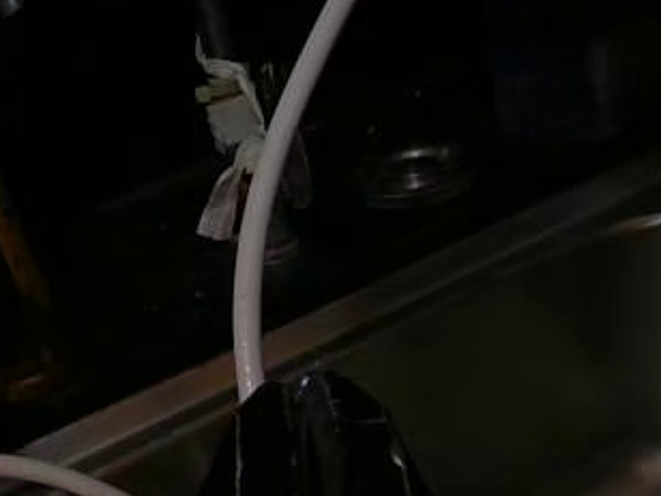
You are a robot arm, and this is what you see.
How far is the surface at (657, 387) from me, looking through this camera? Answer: roughly 51.3 centimetres
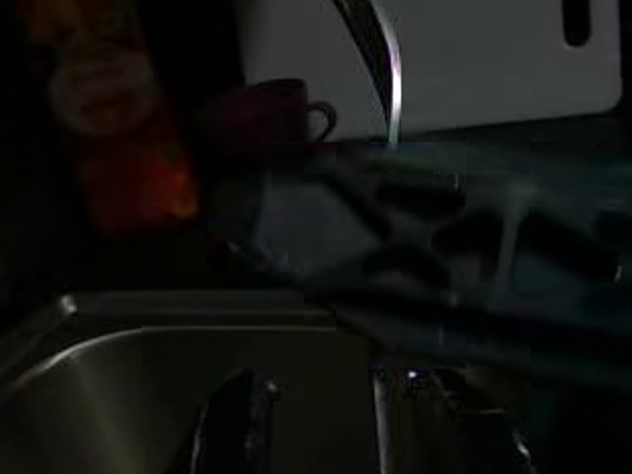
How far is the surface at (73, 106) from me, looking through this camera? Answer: roughly 56.9 centimetres
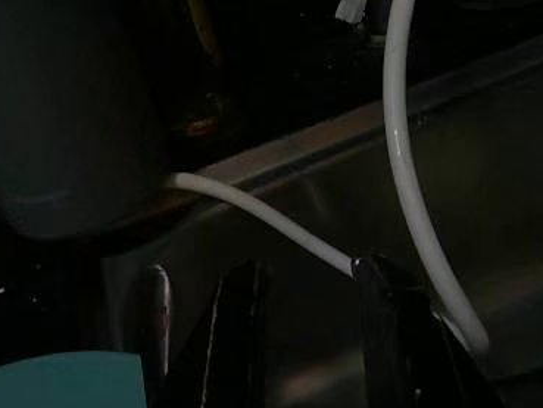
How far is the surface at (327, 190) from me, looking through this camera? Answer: roughly 38.3 centimetres
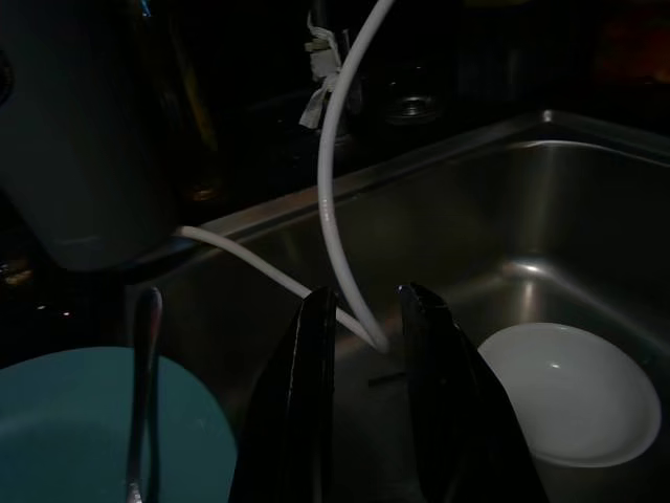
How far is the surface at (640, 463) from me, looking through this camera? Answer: roughly 36.0 centimetres
